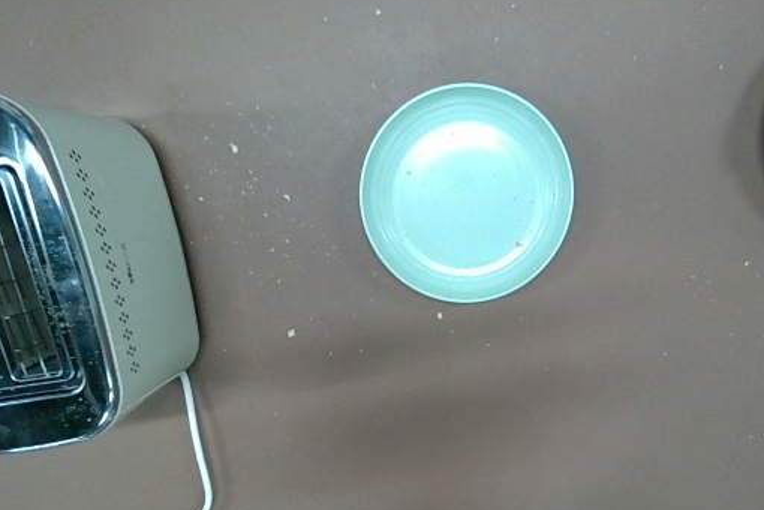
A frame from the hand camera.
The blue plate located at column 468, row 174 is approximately 0.198 metres in width.
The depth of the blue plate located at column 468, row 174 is 0.548 metres.
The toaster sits 0.386 metres from the camera.
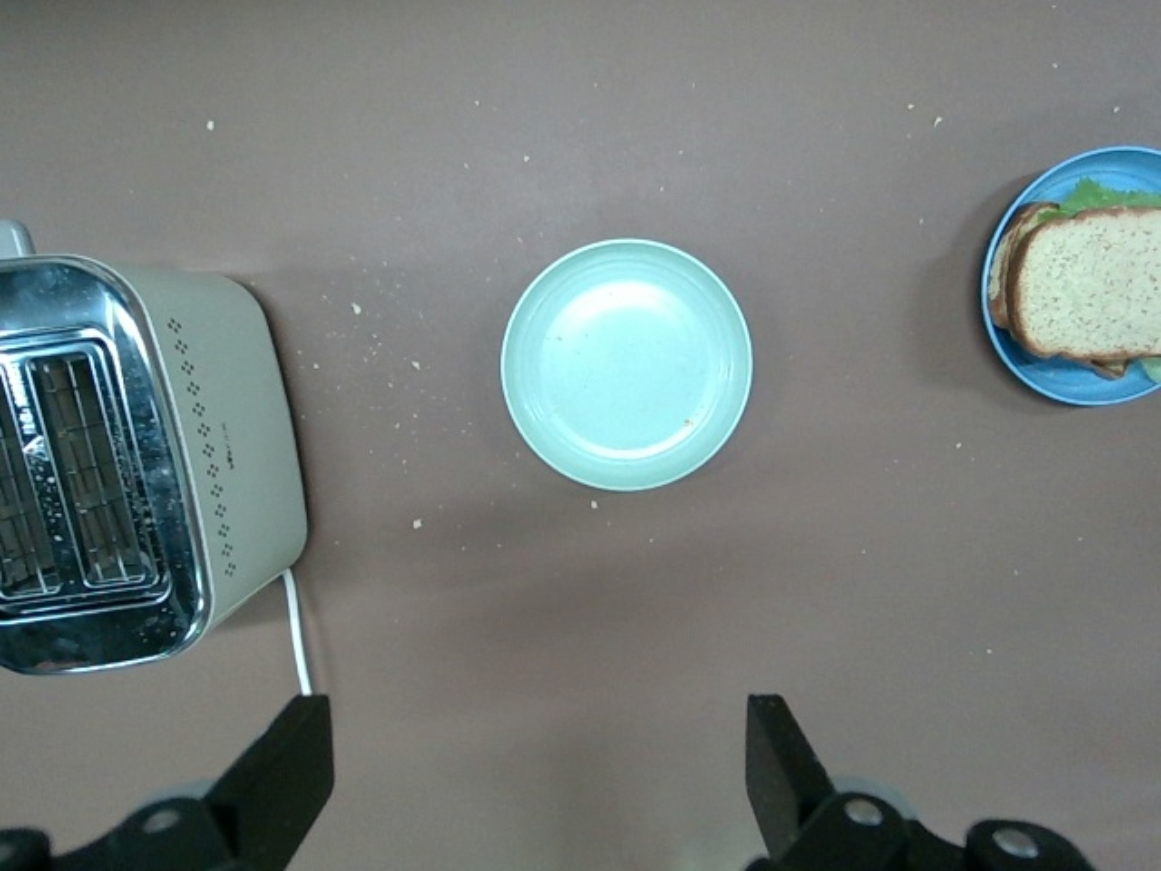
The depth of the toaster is 0.408 metres.
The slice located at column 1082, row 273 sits 0.511 metres from the camera.
